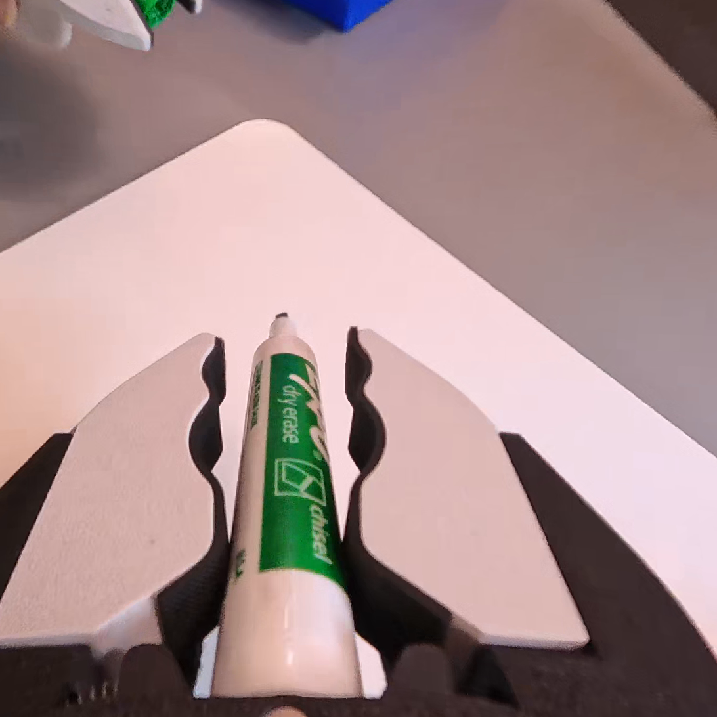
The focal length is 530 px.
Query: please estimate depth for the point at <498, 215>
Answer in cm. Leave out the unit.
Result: 28.0
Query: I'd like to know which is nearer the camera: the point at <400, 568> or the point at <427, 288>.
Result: point at <400, 568>
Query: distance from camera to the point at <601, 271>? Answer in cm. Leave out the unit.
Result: 27.4
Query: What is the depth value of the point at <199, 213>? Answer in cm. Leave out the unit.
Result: 24.5
